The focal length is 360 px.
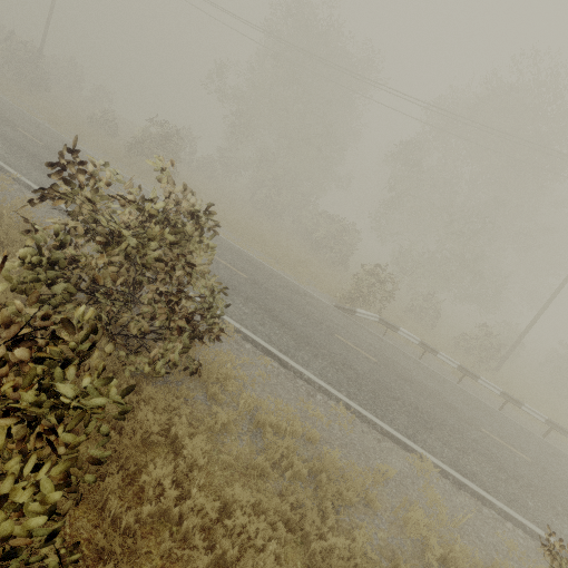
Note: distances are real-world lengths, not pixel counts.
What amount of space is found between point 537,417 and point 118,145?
30.9m

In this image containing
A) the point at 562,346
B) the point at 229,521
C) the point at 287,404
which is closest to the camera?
the point at 229,521

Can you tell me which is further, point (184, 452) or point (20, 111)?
point (20, 111)

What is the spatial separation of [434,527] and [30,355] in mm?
7782

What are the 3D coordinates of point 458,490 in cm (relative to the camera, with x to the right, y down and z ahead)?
(423, 501, 812)

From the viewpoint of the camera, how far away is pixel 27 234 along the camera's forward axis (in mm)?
6105

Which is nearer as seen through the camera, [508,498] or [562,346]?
[508,498]

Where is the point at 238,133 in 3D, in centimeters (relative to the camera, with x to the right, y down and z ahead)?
(-359, -1219, 3025)

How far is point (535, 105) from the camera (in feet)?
75.1

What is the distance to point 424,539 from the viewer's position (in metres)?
6.24

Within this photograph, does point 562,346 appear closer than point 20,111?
No

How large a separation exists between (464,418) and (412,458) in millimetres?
4346

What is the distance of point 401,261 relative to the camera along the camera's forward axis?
26595mm

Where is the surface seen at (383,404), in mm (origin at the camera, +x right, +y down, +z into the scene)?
(2879, 3491, 9895)

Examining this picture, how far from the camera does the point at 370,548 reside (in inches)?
201

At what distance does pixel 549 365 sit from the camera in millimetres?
30043

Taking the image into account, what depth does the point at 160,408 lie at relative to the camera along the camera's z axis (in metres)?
5.86

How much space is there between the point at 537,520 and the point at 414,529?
4646 millimetres

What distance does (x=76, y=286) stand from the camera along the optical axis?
5.27m

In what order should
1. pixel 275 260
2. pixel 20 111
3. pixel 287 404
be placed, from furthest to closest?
pixel 20 111 > pixel 275 260 > pixel 287 404

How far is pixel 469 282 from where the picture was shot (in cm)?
2450
